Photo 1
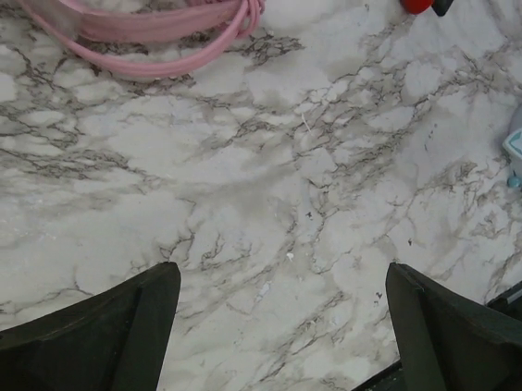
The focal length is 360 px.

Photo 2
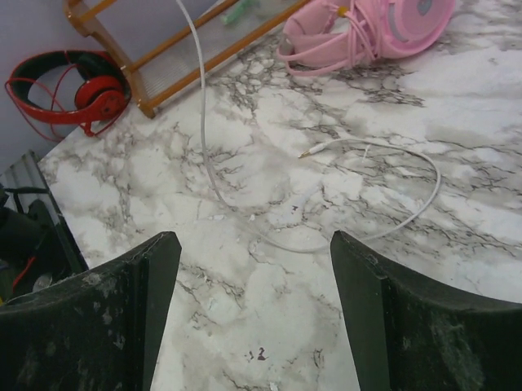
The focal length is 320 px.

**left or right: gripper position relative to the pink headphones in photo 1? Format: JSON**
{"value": "right"}

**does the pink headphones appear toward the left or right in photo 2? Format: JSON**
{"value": "right"}

